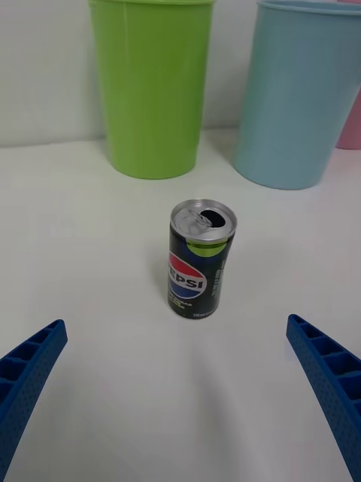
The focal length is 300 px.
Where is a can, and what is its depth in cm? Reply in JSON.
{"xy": [198, 267], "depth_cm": 23.0}
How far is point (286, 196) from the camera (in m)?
0.445
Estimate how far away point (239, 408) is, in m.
0.215
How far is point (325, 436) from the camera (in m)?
0.203
